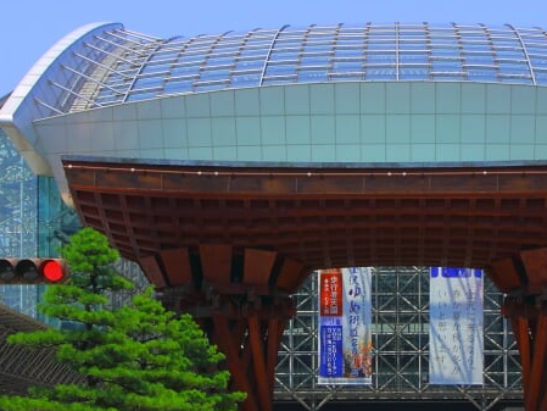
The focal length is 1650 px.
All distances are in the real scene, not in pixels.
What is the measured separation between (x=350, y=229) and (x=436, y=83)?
6936mm

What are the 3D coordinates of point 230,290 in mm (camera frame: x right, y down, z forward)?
(-1501, 3017, 58665)

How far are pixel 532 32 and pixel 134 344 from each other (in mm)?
32907

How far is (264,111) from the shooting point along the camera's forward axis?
2415 inches

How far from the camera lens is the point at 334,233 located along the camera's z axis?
5862 centimetres

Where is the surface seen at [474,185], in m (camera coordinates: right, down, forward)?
(6.60, -0.65, 54.13)

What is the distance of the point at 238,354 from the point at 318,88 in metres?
10.3

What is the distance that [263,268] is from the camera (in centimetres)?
5911

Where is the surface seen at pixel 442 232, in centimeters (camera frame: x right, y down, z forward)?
(603, 95, 5875)

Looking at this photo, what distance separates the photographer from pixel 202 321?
59327mm

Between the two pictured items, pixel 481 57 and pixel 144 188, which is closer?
pixel 144 188

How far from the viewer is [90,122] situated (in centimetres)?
6235

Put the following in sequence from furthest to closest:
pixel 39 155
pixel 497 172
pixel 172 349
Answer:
pixel 39 155 > pixel 497 172 > pixel 172 349

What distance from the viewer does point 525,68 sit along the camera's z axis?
6383cm

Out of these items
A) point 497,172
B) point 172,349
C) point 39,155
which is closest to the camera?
point 172,349

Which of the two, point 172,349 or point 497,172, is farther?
point 497,172

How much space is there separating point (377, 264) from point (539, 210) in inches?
442

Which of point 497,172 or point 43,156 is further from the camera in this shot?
point 43,156

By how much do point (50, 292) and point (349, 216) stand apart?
53.8ft

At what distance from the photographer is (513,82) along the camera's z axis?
61.6 meters

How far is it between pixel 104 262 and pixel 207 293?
14.1 meters

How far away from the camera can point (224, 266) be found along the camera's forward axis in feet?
191

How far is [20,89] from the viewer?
6365 cm
